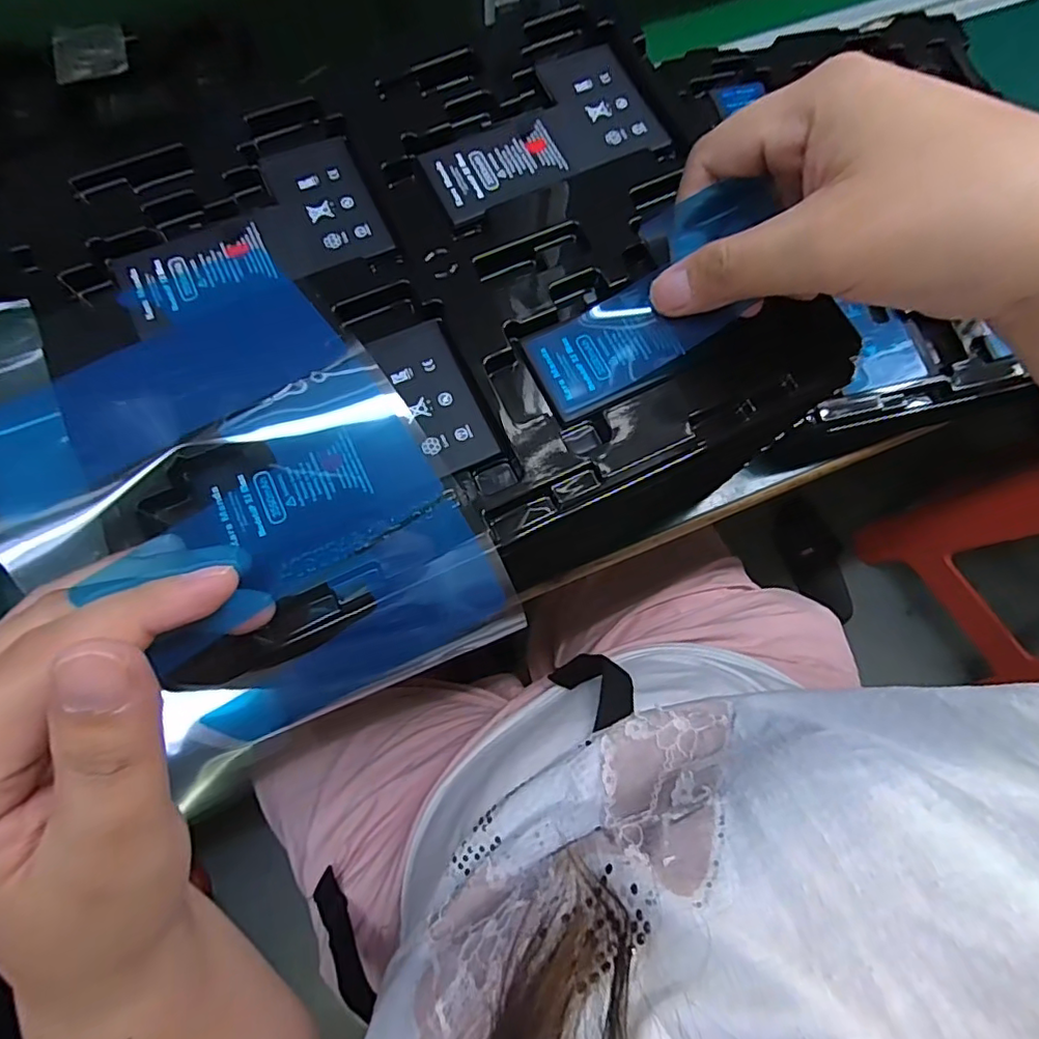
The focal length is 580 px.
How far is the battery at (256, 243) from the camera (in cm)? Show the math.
Edges: (116, 277), (368, 191)
True size ≈ 10.5 cm
Apparent size = √((368 − 116)² + (277 − 191)²) = 266 px
Distance from the camera = focal length × true size ÷ apparent size = 580 × 10.5 ÷ 266 = 22.9 cm
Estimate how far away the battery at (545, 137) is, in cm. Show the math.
Edges: (426, 175), (639, 92)
True size ≈ 9.7 cm
Apparent size = √((639 − 426)² + (175 − 92)²) = 229 px
Distance from the camera = focal length × true size ÷ apparent size = 580 × 9.7 ÷ 229 = 24.6 cm
